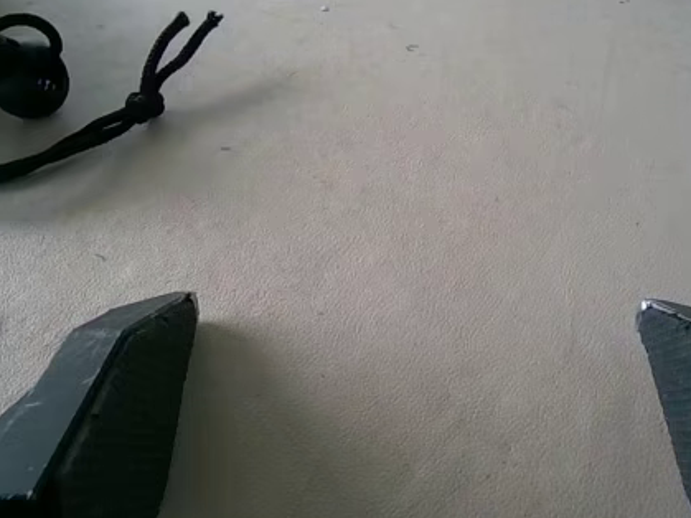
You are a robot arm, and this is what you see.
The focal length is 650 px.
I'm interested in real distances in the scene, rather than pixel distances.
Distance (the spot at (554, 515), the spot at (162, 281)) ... 72 mm
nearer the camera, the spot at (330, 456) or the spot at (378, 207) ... The spot at (330, 456)
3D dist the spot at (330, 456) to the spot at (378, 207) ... 50 mm
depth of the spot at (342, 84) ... 148 mm
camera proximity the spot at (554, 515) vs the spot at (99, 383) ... The spot at (99, 383)
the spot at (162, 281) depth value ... 111 mm
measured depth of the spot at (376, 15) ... 168 mm
